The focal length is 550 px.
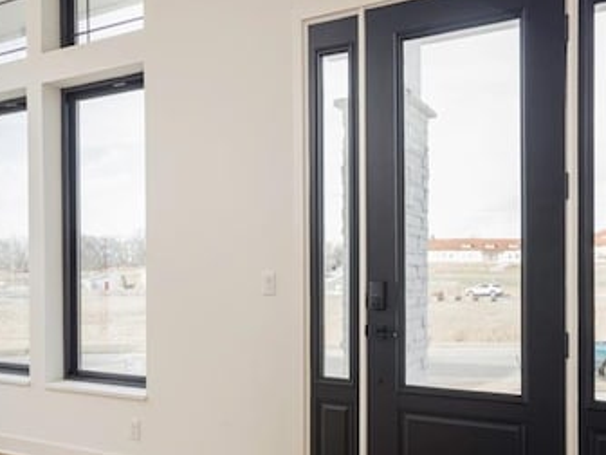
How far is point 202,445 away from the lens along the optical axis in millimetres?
3142

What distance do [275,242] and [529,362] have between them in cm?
142

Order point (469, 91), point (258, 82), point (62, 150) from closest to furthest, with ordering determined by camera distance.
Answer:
point (469, 91) → point (258, 82) → point (62, 150)

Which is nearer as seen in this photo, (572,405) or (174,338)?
(572,405)

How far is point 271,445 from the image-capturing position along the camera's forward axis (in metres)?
2.90

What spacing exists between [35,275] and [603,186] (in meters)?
3.57

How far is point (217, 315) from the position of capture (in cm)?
314

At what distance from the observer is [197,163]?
3.28m

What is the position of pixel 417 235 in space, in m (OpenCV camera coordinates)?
(0.55, 0.04, 2.57)

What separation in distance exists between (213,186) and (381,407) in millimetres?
1522

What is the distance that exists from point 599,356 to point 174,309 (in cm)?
231

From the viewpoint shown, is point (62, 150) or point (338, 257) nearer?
point (338, 257)

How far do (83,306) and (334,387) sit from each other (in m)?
2.10

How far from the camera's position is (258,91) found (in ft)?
10.1

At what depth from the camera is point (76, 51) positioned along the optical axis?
3.89 meters

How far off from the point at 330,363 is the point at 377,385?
29cm

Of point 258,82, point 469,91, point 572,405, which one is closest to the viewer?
point 572,405

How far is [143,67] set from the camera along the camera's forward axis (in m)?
3.63

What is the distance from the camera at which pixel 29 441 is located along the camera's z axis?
12.9 feet

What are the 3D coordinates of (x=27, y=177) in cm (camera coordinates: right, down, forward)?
(-184, -32, 418)

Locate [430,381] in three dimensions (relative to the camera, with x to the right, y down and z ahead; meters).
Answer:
(0.60, 0.73, 2.48)

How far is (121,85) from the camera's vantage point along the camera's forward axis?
3.91 meters

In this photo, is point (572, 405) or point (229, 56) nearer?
point (572, 405)
